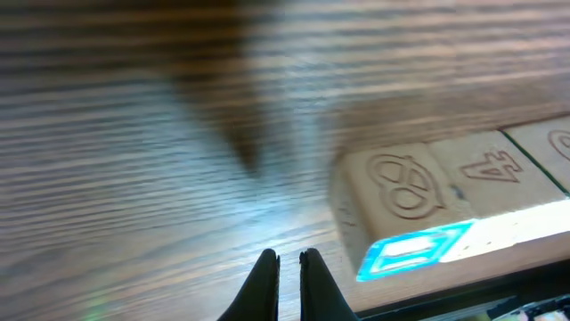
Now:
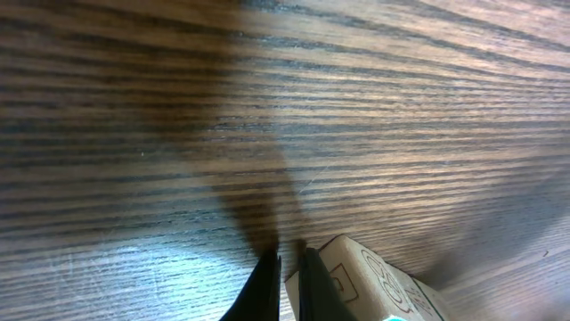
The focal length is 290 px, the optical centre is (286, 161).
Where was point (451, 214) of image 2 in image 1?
[553, 71]
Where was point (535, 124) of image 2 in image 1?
out of view
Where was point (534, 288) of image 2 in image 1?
out of view
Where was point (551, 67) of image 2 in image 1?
out of view
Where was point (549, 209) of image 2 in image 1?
out of view
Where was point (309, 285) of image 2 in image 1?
on the gripper
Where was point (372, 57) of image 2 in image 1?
out of view
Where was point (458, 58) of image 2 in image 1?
out of view
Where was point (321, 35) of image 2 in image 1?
out of view
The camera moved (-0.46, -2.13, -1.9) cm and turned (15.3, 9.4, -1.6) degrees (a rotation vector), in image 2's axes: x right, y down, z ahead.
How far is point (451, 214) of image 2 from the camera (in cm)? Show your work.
Match in image 1: (553, 71)
Lens distortion: small
With the camera's turn undone = (553, 71) rotated by (-15.3, -9.4, 1.6) degrees = (469, 163)
Parallax in y = 163 - 214 = -51 px
Pixels from centre = 163 - 161 = 2 px
Depth = (focal length × move down - pixels from centre × move ahead) / parallax = (290 × (-2.13) - 2 × (-1.9)) / (-51) = (-617.7 - (-3.8)) / (-51) = -613.9 / (-51) = 12.0 cm
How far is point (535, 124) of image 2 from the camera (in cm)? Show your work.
Match in image 1: out of view, so can't triangulate
Estimated depth ≈ 10.1 cm
